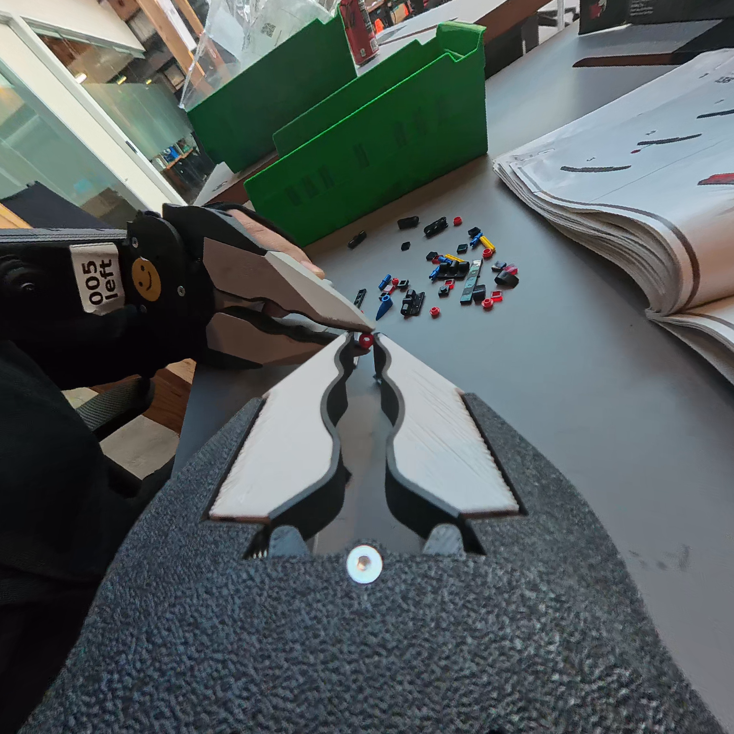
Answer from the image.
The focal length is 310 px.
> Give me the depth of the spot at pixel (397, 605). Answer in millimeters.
I'd say 47 millimeters.
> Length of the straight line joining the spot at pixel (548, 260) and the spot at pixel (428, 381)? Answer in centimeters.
18.0 centimeters
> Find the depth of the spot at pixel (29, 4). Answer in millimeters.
That's 3319 millimeters.
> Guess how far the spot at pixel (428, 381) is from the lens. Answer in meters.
It's roughly 0.103 meters from the lens.
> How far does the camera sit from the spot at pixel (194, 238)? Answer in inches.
Its depth is about 6.5 inches.
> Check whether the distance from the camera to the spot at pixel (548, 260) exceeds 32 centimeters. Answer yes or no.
No
